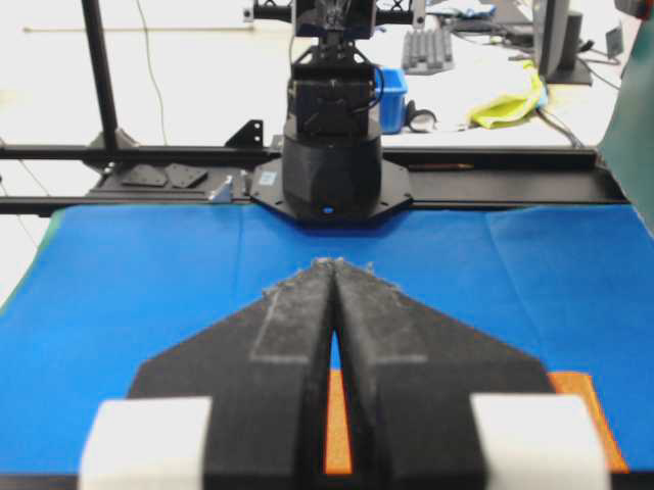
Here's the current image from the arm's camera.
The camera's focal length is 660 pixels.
**Question:** Point column 254, row 243 closer than point column 96, row 180? Write 1 for yes and 0 for no.
**Answer:** 1

**Question:** Which is closer to the camera if you compare point column 326, row 104 and point column 95, row 40?
**Answer:** point column 326, row 104

